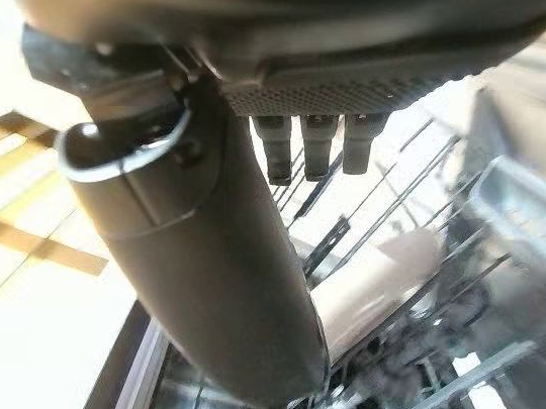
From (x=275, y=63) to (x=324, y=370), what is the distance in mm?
93

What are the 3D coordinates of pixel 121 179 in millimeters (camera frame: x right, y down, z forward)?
(-24, -4, 51)

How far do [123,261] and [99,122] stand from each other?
0.086 feet

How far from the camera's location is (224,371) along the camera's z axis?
7.8 cm

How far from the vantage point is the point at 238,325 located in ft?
0.228

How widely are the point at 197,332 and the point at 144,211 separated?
3.2 cm

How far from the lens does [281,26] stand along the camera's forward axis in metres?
0.048

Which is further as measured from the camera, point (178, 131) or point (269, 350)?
point (269, 350)

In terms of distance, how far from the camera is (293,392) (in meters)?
0.091

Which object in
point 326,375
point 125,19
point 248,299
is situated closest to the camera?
point 125,19

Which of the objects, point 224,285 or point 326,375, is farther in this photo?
point 326,375

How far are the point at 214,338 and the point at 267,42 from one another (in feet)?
0.202

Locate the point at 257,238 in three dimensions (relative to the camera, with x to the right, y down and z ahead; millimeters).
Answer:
(-3, 7, 64)

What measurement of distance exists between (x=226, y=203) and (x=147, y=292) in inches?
1.08

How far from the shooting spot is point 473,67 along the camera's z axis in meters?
0.060

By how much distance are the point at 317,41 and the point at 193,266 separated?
4.5 centimetres

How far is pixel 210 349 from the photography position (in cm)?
7.2

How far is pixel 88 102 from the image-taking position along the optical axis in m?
0.051

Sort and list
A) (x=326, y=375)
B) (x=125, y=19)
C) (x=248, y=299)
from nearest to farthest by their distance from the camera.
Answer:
(x=125, y=19) → (x=248, y=299) → (x=326, y=375)

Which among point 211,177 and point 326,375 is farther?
point 326,375

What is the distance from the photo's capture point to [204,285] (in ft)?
0.203

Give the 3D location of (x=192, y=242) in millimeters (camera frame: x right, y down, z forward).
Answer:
(-15, 7, 57)

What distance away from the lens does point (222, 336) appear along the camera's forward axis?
0.230 feet
